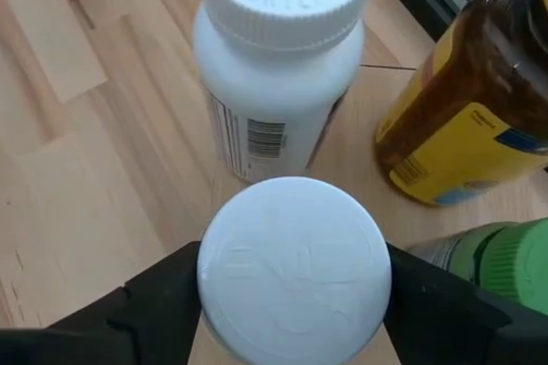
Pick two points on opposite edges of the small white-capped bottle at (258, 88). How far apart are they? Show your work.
Actual size: about 5.2 cm
Edges: (207, 88), (346, 88)
Apparent size = 346 - 207 = 139 px
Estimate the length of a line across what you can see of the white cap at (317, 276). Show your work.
Actual size: about 4.8 cm
Edges: (197, 276), (390, 276)
Apparent size = 390 - 197 = 193 px
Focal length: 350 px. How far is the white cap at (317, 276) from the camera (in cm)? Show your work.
Distance = focal length * actual size / apparent size = 350 * 4.8 / 193 = 8.7 cm
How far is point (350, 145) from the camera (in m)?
0.221
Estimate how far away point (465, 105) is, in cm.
13.1
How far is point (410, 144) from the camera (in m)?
0.174
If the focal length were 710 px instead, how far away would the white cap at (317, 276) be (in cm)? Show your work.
Distance = focal length * actual size / apparent size = 710 * 4.8 / 193 = 17.7 cm
